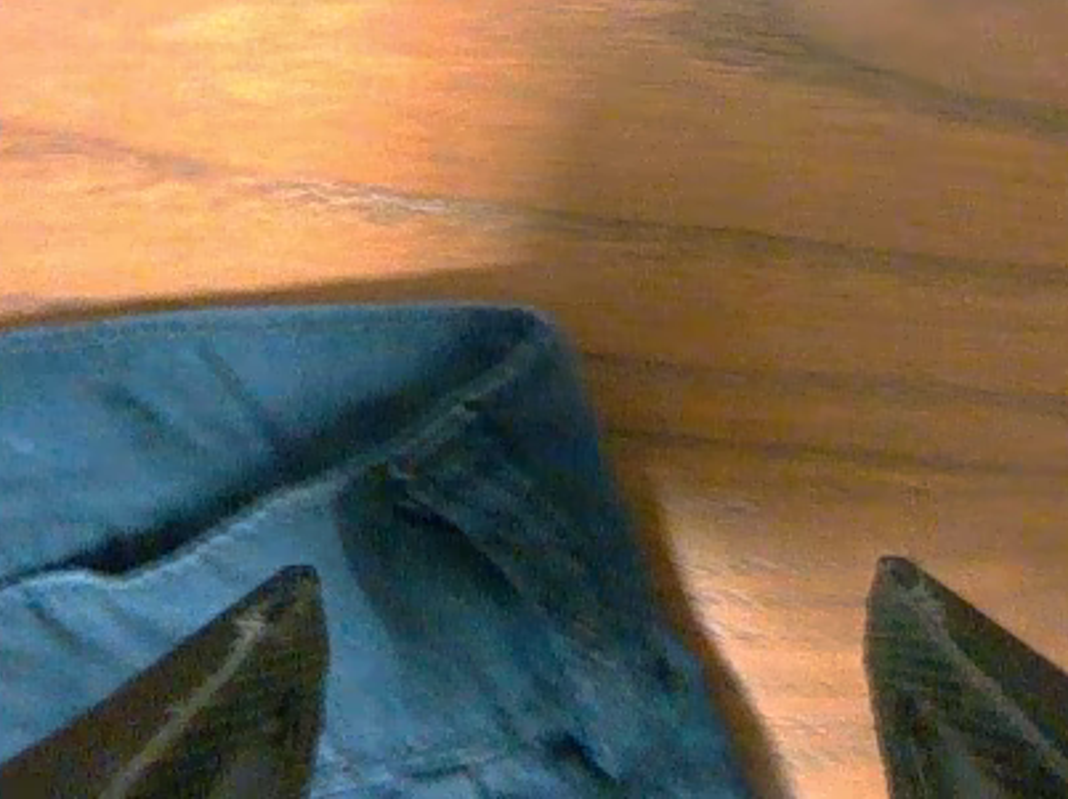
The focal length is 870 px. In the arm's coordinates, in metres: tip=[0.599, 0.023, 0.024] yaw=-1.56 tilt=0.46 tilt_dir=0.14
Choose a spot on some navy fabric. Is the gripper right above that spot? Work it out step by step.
Navy fabric: at (33, 489)
Spot straight below the gripper: (603, 561)
Gap right in the image ~ -0.089 m
Gap up in the image ~ 0.009 m
Image right, in the arm's axes = (cos(yaw), sin(yaw)) = (cos(-1.56), sin(-1.56)) = (0.011, -1.000)
Image up, in the arm's axes = (-sin(yaw), cos(yaw)) = (1.000, 0.011)
Move = gap right * image right + gap up * image up = -0.089 * (0.011, -1.000) + 0.009 * (1.000, 0.011) = (0.008, 0.089) m
New position = tip + move = (0.599, 0.023) + (0.008, 0.089) = (0.607, 0.112) m
Distance to move = sqrt(0.008**2 + 0.089**2) = 0.089 m
Lined up (within 0.02 m)? 0.089 >= 0.02, so no
